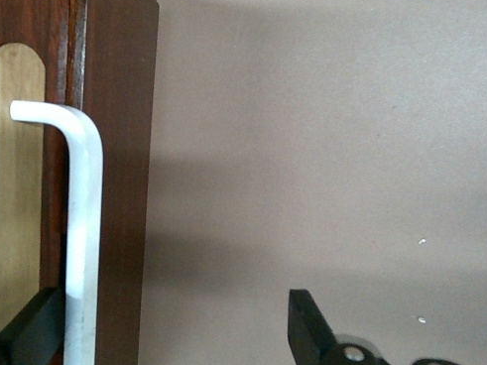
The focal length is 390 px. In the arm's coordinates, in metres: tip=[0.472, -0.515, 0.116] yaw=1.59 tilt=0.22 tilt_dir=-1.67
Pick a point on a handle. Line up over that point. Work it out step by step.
Handle: pixel (82, 240)
Spot straight below the gripper: (222, 236)
Gap right in the picture ≈ -0.025 m
Gap up in the picture ≈ 0.036 m
Picture right, in the arm's axes = (cos(yaw), sin(yaw)) = (cos(1.59), sin(1.59)) = (-0.019, 1.000)
Picture up, in the arm's axes = (-sin(yaw), cos(yaw)) = (-1.000, -0.019)
Move = gap right × picture right + gap up × picture up = -0.025 × (-0.019, 1.000) + 0.036 × (-1.000, -0.019) = (-0.036, -0.026) m
New position = tip + move = (0.472, -0.515) + (-0.036, -0.026) = (0.436, -0.541) m
Distance to move = √((-0.036)² + (-0.026)²) = 0.044 m
Lined up to begin with (within 0.02 m)? 0.044 ≥ 0.02, so no
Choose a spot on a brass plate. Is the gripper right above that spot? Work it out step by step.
Brass plate: pixel (13, 181)
Spot straight below the gripper: (222, 236)
Gap right in the picture ≈ -0.053 m
Gap up in the picture ≈ 0.058 m
Picture right, in the arm's axes = (cos(yaw), sin(yaw)) = (cos(1.59), sin(1.59)) = (-0.019, 1.000)
Picture up, in the arm's axes = (-sin(yaw), cos(yaw)) = (-1.000, -0.019)
Move = gap right × picture right + gap up × picture up = -0.053 × (-0.019, 1.000) + 0.058 × (-1.000, -0.019) = (-0.057, -0.054) m
New position = tip + move = (0.472, -0.515) + (-0.057, -0.054) = (0.415, -0.569) m
Distance to move = √((-0.057)² + (-0.054)²) = 0.079 m
Lined up (within 0.02 m)? 0.079 ≥ 0.02, so no
